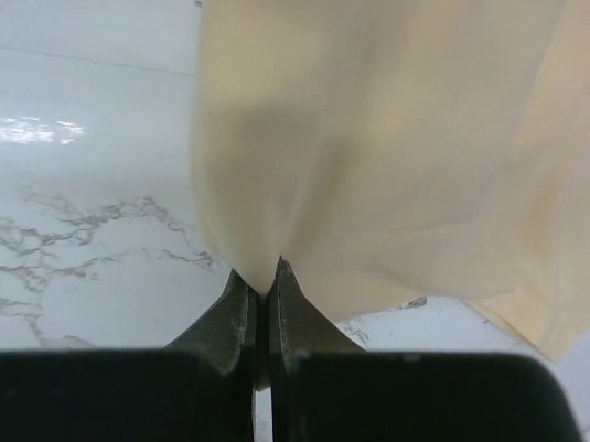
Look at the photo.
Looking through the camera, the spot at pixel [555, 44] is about 21.7 cm away.
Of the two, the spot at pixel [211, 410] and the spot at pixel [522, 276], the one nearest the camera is the spot at pixel [211, 410].
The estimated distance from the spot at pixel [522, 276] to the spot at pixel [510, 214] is 4.9 cm.
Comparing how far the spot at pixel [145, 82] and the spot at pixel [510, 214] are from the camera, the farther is the spot at pixel [510, 214].
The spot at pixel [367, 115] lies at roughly 18.9 cm from the camera.
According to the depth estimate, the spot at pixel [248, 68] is 17.1 cm from the camera.
